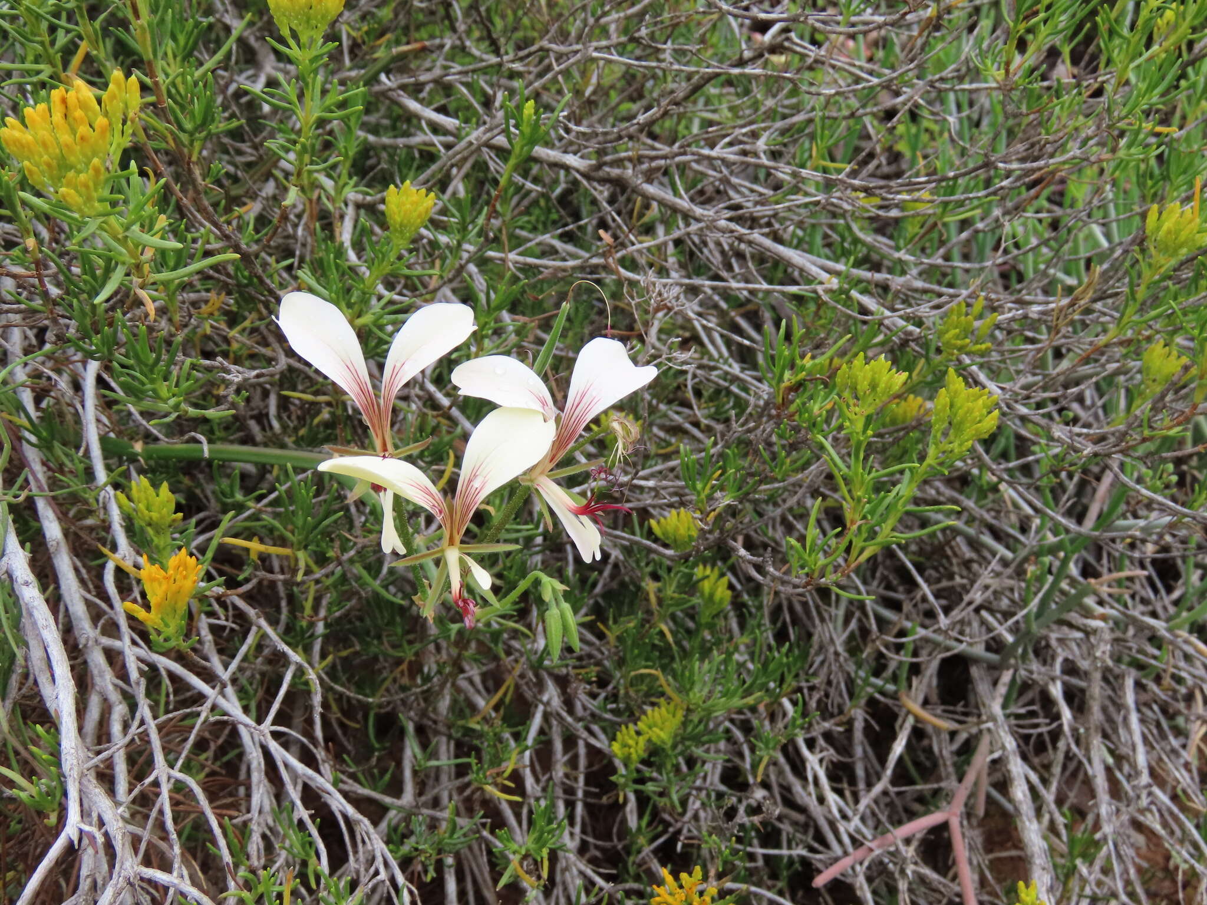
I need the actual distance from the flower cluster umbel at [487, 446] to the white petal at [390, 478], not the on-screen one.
1.9 cm
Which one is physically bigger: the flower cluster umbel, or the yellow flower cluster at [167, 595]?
the flower cluster umbel
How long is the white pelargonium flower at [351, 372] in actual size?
5.0 cm
